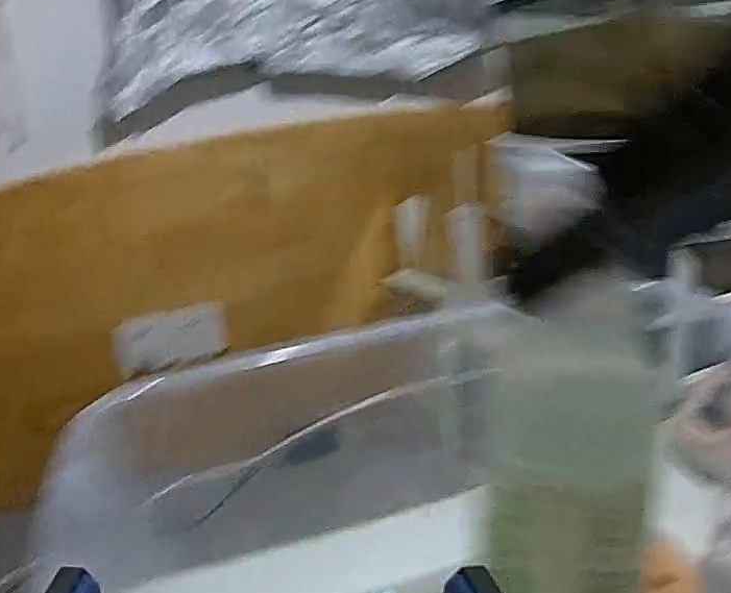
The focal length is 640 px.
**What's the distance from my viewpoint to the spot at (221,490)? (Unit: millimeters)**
329 mm

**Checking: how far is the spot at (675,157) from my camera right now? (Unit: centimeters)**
9.4 cm

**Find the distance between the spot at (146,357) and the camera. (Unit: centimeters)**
99.4 cm

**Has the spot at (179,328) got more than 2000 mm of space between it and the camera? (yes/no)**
no

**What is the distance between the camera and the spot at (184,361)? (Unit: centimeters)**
101.9 cm

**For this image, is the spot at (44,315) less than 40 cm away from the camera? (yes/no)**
no

